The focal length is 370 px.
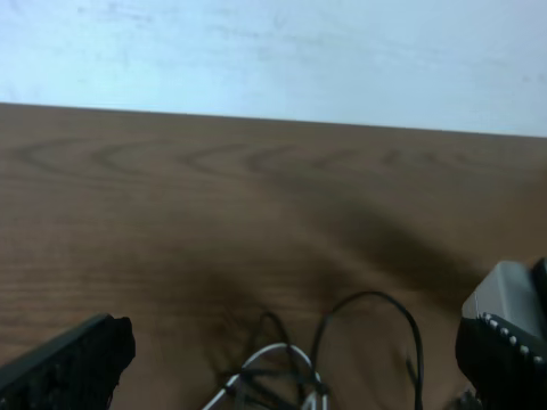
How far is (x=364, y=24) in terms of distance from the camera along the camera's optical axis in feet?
1.741

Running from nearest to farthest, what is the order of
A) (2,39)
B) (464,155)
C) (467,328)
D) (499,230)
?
1. (467,328)
2. (2,39)
3. (499,230)
4. (464,155)

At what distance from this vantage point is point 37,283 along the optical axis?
1.241 ft

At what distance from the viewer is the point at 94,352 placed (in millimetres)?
80

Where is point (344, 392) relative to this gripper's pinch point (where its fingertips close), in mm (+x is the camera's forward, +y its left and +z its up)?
(272, -66, -155)

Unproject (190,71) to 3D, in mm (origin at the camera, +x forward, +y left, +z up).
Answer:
(539, 117, 192)

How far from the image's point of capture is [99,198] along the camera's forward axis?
0.458m

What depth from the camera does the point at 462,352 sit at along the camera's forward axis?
3.57 inches

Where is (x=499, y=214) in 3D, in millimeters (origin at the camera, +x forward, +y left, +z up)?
(600, -384, -16)

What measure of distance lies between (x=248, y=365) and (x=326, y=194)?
26.8 cm

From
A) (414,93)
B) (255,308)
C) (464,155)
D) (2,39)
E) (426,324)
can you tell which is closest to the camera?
(255,308)

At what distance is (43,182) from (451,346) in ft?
1.710

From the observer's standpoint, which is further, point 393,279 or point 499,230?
point 499,230

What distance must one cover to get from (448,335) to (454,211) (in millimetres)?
224

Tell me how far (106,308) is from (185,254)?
0.316 ft

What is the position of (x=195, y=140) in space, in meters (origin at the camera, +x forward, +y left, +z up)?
(0.558, 0.114, 0.095)

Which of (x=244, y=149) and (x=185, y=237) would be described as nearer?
(x=185, y=237)

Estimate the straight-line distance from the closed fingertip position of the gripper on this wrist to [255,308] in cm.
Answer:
32.3

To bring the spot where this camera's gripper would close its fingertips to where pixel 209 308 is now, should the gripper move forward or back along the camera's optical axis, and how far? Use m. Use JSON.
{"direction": "forward", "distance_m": 0.301}

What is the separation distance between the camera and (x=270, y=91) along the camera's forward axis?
0.587 meters

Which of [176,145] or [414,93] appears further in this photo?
[414,93]

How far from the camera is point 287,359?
0.378 meters

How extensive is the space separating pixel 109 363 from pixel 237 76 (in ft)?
1.724

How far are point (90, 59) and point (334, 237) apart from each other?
15.75 inches

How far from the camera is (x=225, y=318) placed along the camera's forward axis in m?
0.392

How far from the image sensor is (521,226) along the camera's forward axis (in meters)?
0.593

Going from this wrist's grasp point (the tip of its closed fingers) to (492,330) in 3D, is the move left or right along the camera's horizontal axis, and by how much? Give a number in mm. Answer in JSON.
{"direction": "right", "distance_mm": 43}
